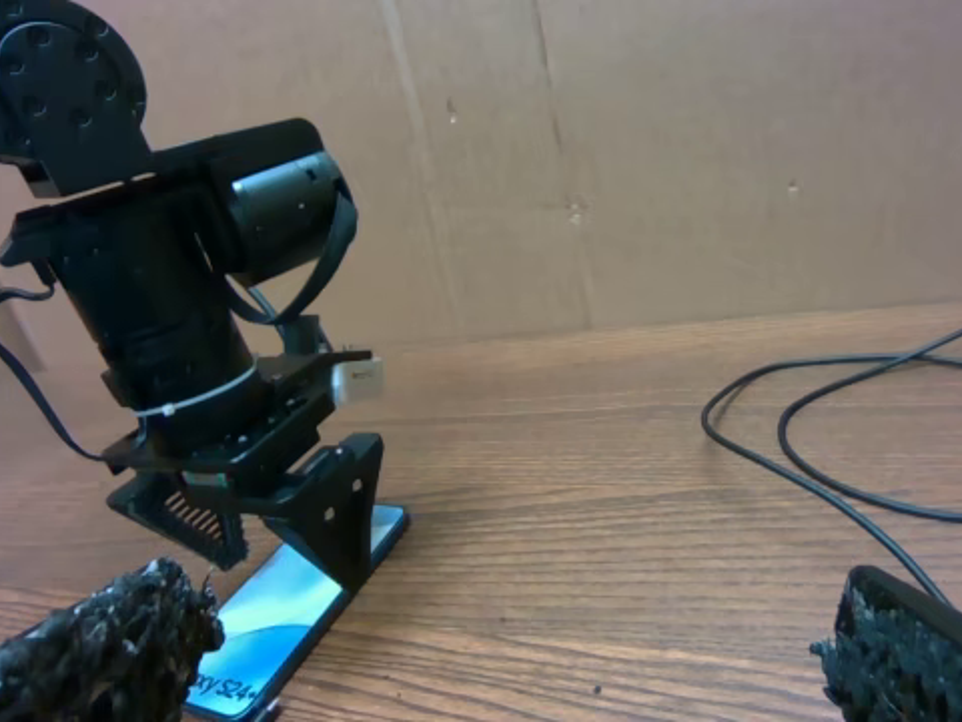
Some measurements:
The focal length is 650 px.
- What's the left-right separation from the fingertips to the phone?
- 5.4 in left
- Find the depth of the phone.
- 14.5 in
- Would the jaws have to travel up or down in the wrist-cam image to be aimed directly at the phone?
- down
